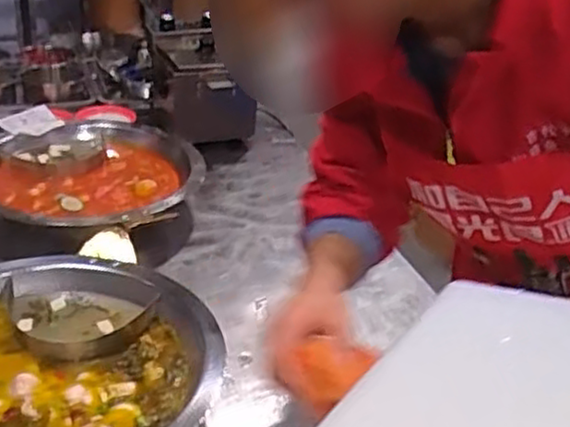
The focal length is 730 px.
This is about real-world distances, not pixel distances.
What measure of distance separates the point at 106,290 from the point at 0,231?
0.280 meters

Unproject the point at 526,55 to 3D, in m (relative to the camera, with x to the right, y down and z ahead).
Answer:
(0.222, -0.145, 0.683)

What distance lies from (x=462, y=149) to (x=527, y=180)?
7.8 centimetres

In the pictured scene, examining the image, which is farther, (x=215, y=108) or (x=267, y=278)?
(x=215, y=108)

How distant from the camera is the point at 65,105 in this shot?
5.507 ft

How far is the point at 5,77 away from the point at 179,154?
0.579 m

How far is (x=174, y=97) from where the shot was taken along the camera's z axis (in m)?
1.646

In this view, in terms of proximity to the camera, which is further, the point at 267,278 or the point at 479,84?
the point at 267,278

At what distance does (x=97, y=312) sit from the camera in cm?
101.1

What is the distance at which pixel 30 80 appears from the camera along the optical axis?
178.4 centimetres

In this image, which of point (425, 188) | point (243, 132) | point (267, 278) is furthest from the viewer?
point (243, 132)

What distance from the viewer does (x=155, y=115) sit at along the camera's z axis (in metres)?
1.830

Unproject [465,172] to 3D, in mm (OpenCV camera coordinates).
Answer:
(200, -45, 819)

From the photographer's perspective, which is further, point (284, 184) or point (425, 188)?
point (284, 184)

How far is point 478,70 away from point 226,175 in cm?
92.1

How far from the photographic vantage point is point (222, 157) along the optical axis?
1665mm

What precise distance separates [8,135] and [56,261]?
0.522m

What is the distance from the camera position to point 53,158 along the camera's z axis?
1437 mm

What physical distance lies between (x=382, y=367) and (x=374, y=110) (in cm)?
66.6

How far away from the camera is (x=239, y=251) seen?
130.1 centimetres

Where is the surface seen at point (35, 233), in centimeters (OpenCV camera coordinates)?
(-41.0, 3.3, 118.7)

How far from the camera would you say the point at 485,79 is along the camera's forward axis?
0.699m

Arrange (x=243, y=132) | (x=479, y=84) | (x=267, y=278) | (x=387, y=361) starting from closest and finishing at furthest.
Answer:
(x=387, y=361), (x=479, y=84), (x=267, y=278), (x=243, y=132)
